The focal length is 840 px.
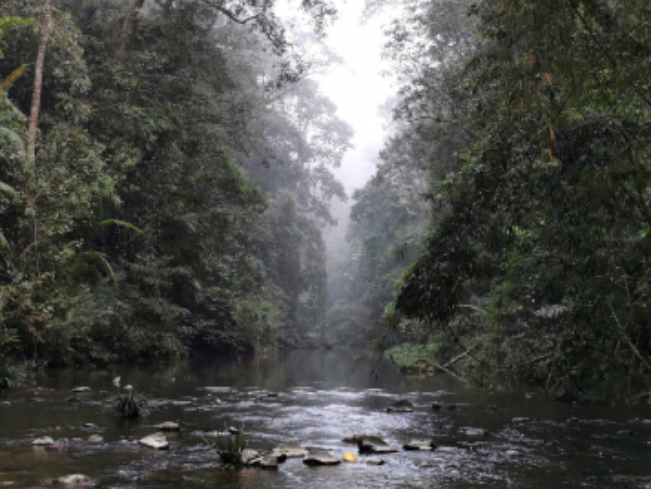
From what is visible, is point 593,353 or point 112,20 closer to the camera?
point 593,353

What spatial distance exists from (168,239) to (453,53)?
10.7 meters

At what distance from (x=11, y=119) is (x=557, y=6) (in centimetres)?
1199

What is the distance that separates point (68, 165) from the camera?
18.5m

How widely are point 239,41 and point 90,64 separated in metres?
13.7

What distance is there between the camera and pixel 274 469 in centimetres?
765

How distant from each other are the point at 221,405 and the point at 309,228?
29.6 meters

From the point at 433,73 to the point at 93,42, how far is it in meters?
9.35

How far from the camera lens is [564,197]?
10.7 m

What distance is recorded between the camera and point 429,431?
10.7 metres

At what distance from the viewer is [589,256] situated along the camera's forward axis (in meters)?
11.0

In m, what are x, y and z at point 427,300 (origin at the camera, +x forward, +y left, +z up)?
(11.58, -1.37, -0.73)

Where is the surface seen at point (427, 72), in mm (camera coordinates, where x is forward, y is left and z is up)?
(23789, -2900, 4920)

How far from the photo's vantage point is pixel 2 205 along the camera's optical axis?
15759 millimetres

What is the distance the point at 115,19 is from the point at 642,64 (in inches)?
684

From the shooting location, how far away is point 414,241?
31.3 meters

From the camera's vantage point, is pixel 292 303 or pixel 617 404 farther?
pixel 292 303

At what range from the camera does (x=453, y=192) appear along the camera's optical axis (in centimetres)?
1145

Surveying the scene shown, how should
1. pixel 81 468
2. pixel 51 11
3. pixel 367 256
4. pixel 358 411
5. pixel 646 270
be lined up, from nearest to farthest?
1. pixel 81 468
2. pixel 646 270
3. pixel 358 411
4. pixel 51 11
5. pixel 367 256

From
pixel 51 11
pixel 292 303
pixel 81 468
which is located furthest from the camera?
pixel 292 303

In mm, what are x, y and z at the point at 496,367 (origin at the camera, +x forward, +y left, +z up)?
(13801, -2729, -1939)

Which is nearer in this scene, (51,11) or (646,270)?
(646,270)

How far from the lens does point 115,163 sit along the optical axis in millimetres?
20464
